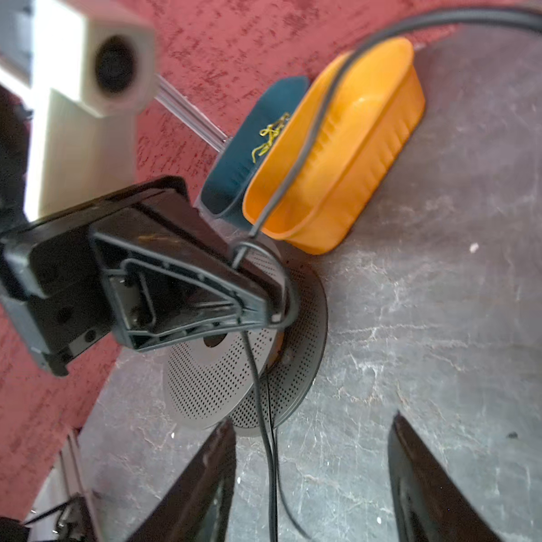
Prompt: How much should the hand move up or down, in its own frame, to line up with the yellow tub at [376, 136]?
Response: up 55 millimeters

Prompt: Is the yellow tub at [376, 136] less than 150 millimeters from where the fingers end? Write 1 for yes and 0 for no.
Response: 0

